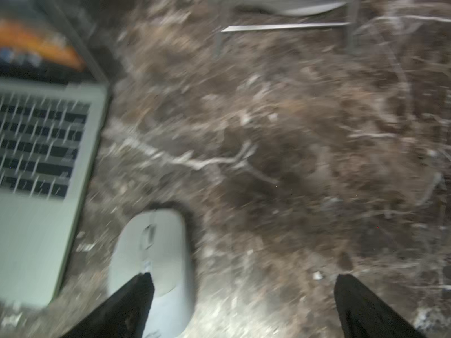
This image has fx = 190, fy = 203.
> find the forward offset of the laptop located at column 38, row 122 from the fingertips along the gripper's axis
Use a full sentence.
The remaining forward travel before the fingers are even with the laptop located at column 38, row 122 is 5.7 in.
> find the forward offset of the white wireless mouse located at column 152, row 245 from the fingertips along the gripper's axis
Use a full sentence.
The remaining forward travel before the fingers are even with the white wireless mouse located at column 152, row 245 is 2.2 in.
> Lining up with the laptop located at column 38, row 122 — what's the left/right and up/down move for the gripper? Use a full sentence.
To line the gripper up with the laptop located at column 38, row 122, it should move 8.8 in to the left and 1.7 in up.
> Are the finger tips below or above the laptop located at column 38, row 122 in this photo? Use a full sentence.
In the photo, the finger tips are below the laptop located at column 38, row 122.
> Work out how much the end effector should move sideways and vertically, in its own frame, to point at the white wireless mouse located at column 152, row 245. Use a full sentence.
The in-plane displacement from the gripper axis to the white wireless mouse located at column 152, row 245 amounts to 3.0 in to the left and 1.4 in down.
